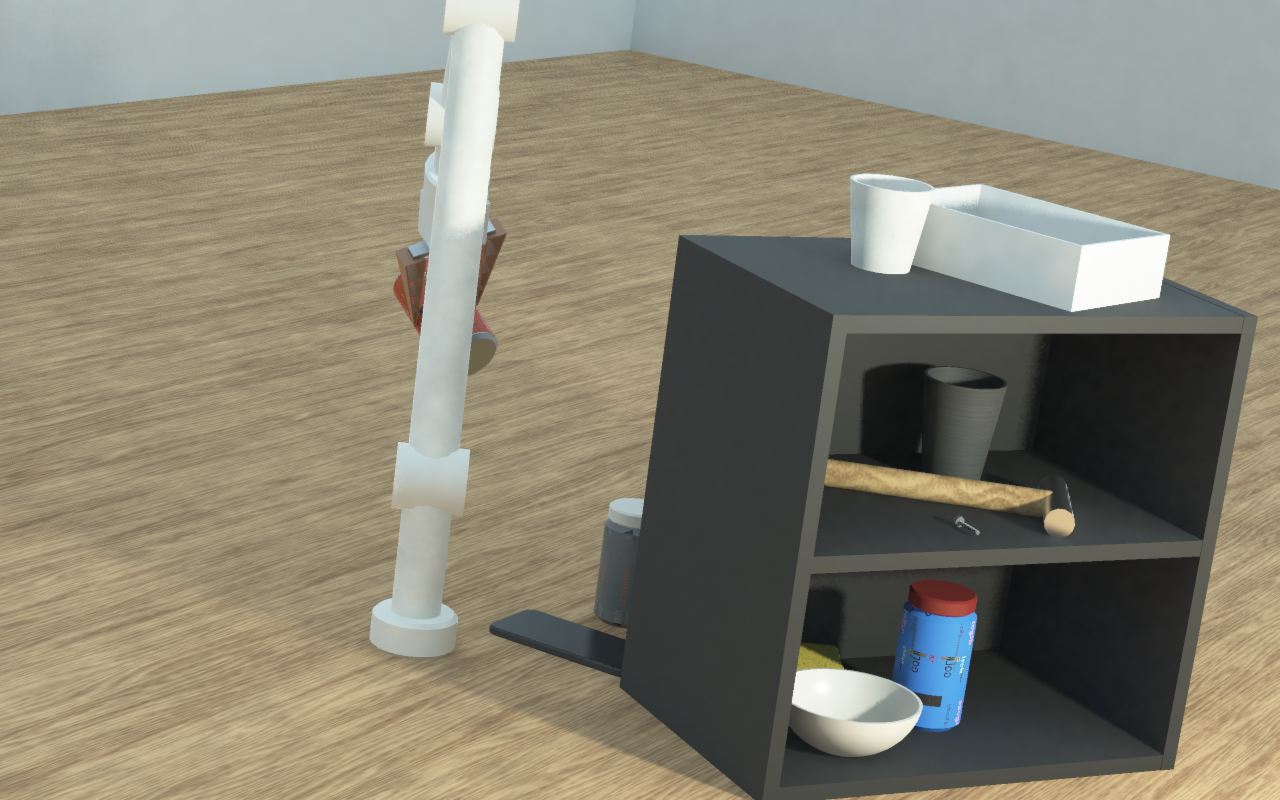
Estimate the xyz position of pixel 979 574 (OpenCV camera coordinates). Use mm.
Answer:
(333, 171, 2834)

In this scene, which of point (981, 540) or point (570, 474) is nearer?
point (981, 540)

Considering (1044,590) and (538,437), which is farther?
(538,437)

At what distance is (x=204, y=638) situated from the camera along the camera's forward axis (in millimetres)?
2666

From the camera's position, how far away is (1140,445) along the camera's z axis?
2669mm

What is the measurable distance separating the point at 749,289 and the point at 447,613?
47.4 centimetres

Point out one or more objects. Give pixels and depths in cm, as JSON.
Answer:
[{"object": "phone", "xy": [563, 639], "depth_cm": 276.1}, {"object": "bin", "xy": [1036, 255], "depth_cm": 248.4}]

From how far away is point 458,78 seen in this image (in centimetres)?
265.6

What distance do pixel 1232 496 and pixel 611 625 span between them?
3.519 feet

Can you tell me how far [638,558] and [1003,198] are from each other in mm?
472

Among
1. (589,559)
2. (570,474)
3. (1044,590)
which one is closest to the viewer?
(1044,590)

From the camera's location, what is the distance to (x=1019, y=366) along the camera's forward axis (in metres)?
2.782

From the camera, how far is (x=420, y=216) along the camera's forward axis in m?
2.915

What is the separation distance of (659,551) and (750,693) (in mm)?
198

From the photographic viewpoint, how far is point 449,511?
8.736ft

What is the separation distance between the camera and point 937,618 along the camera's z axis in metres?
2.595

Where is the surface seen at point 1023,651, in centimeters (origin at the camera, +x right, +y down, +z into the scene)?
(37.6, 24.7, 283.6)

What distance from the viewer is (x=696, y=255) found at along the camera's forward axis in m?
2.541
